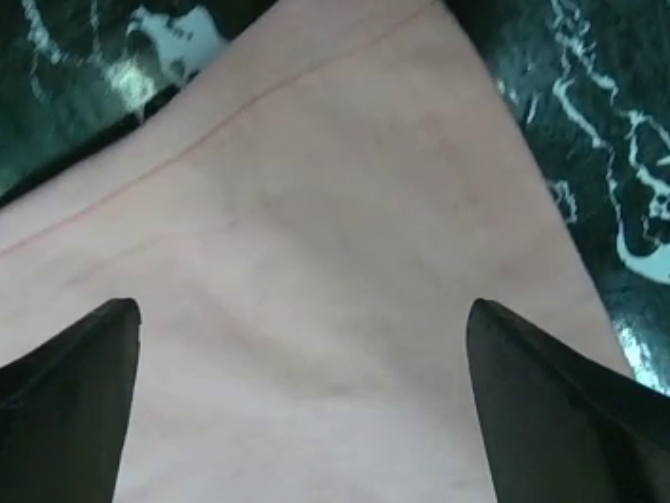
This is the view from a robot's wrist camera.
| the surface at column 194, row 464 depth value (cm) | 26.4 |
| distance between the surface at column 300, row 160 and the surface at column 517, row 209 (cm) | 6.1 |
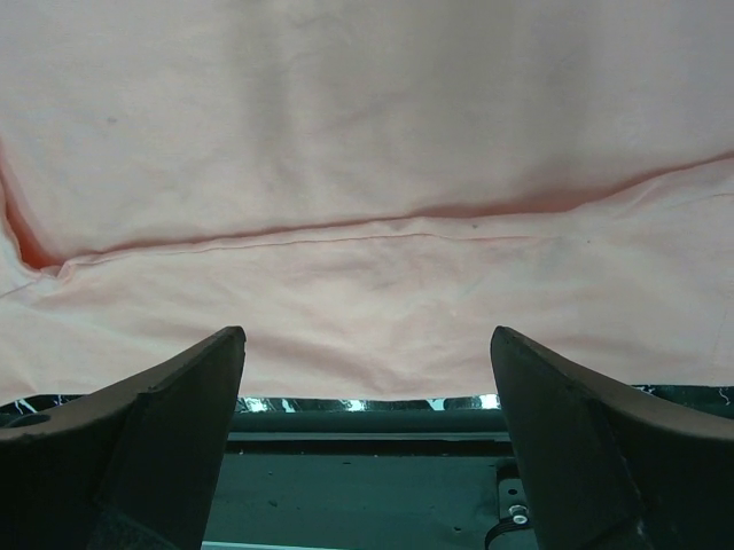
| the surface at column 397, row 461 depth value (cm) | 32.6 |
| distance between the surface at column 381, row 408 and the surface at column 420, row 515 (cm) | 11.2 |
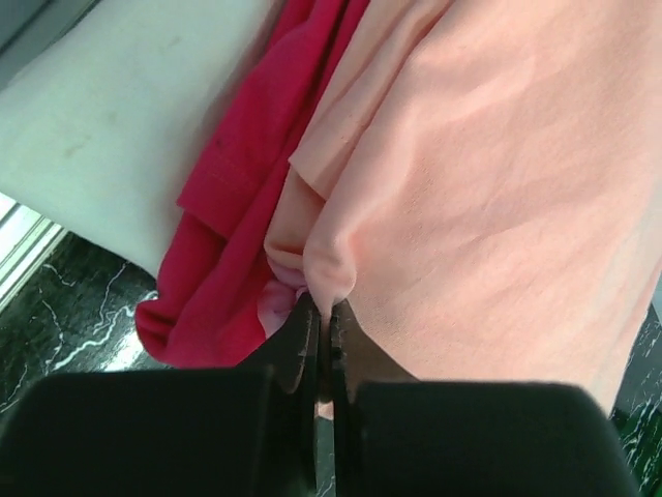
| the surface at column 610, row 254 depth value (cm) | 19.7 |
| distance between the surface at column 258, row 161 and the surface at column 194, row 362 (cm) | 7.3 |
